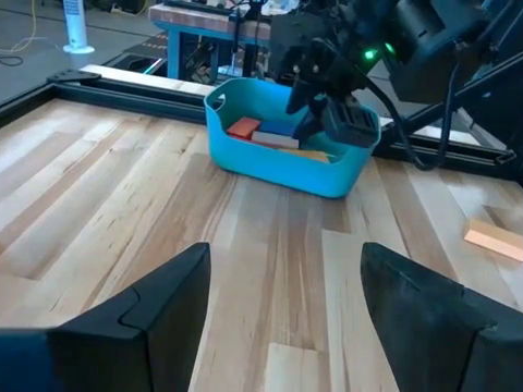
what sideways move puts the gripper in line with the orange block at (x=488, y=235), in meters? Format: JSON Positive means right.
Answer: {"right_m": 0.24}
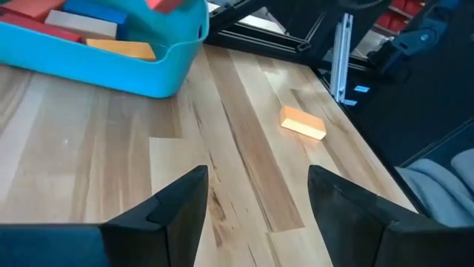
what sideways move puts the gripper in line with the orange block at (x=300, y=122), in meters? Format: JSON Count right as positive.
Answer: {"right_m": 0.07}
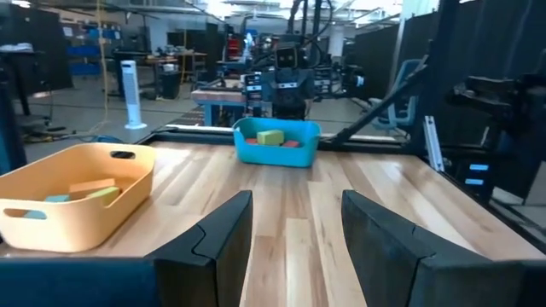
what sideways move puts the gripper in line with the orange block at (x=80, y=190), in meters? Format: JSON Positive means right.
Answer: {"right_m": -0.31}
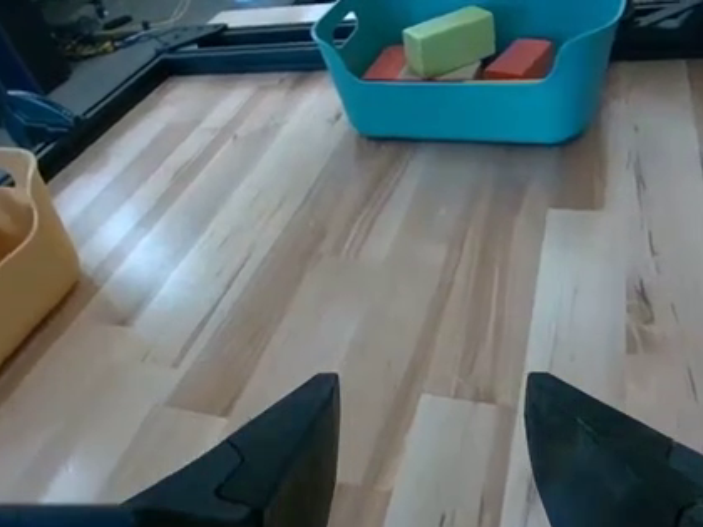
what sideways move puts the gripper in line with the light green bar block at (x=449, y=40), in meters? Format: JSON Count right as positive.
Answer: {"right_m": 0.03}
